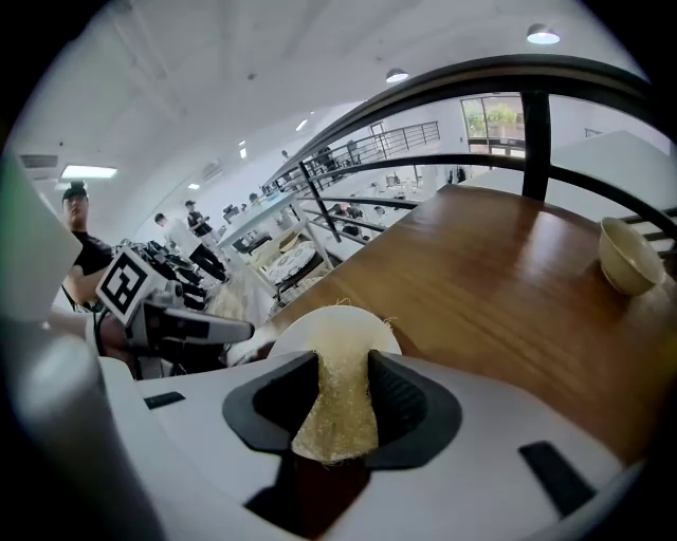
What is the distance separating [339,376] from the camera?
0.341 feet

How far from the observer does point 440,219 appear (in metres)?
0.249

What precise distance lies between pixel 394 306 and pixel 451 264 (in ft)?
0.306

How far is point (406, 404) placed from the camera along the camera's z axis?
6.4 cm

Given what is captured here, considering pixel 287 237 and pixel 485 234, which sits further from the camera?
pixel 287 237

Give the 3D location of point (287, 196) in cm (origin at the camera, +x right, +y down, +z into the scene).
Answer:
(-46.8, -66.1, 125.9)

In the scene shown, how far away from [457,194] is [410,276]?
254mm

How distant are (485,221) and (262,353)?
39.2 centimetres

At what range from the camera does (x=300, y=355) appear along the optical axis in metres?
0.095

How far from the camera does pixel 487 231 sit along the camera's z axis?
18.6cm

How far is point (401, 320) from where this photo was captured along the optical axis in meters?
0.160

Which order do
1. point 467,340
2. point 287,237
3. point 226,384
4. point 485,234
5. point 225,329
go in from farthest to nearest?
point 287,237
point 485,234
point 225,329
point 467,340
point 226,384

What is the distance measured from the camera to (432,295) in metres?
0.164

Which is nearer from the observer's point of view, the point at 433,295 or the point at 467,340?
the point at 467,340

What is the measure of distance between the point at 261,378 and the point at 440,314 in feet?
0.531

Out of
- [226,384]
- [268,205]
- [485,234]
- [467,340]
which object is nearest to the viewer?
[226,384]

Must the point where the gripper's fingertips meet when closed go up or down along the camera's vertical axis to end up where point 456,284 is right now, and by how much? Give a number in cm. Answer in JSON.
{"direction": "up", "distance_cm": 3.9}

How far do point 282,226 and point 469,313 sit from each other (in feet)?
9.310

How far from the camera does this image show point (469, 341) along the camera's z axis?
0.115 m

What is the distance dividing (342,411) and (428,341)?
0.097 meters

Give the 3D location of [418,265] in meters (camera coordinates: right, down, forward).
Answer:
(0.102, -0.009, 0.201)

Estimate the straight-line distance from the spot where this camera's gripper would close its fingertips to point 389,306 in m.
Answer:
0.095

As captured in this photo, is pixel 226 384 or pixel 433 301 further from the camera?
pixel 433 301

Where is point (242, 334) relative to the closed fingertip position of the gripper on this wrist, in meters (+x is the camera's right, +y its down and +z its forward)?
(-0.112, 0.021, 0.061)

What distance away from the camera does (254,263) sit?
70.2 centimetres

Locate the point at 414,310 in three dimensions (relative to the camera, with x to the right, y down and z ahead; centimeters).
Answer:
(7.8, 4.0, 16.2)

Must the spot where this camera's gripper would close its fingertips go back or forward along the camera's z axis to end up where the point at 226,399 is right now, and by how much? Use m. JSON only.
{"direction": "back", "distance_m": 0.062}
